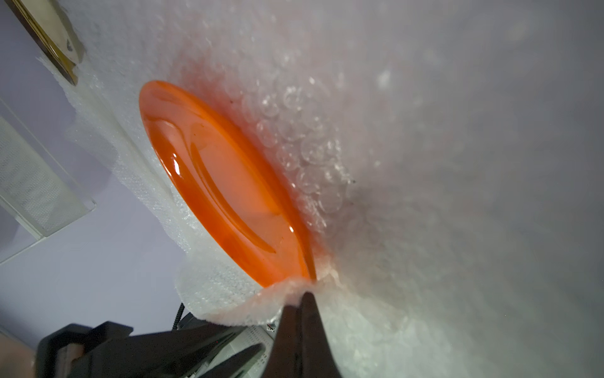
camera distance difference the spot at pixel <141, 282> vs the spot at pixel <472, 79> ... 558 millimeters.
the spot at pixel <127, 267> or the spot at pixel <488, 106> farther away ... The spot at pixel <127, 267>.
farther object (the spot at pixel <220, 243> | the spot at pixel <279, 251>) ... The spot at pixel <220, 243>.
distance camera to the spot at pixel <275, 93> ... 71 millimeters.
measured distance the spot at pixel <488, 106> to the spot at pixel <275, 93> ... 56 millimeters.
